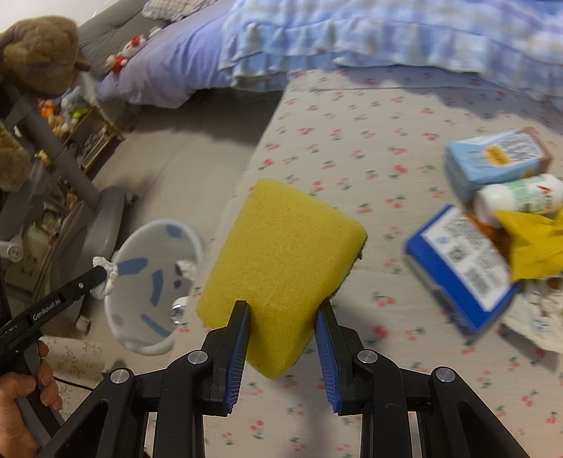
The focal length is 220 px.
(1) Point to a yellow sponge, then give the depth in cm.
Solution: (282,261), 12 cm
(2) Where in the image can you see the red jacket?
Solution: I can't spot any red jacket.
